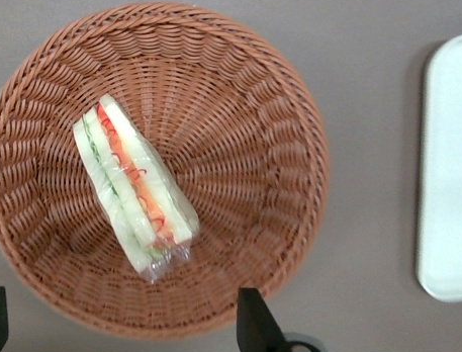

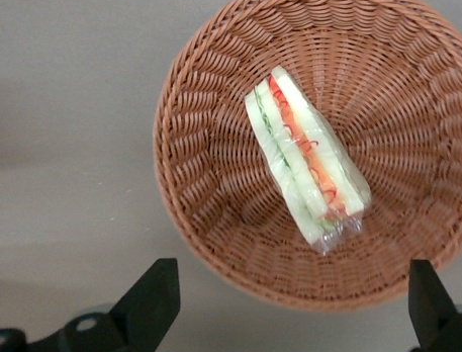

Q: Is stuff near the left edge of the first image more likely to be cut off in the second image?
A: No.
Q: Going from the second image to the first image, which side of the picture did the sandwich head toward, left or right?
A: Left.
